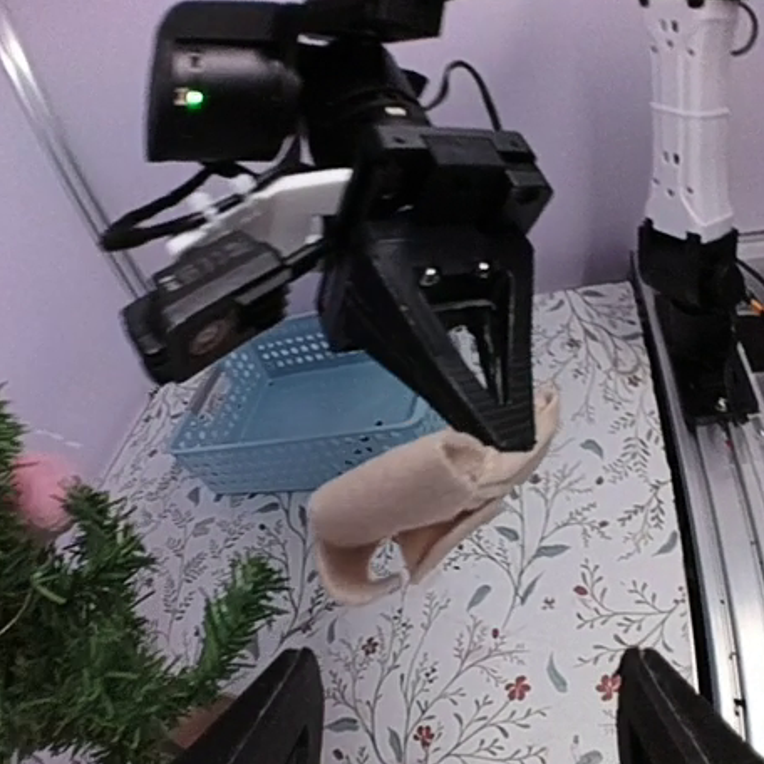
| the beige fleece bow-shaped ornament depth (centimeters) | 16.3 |
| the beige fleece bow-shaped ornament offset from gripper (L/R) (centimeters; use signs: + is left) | +1.3 |
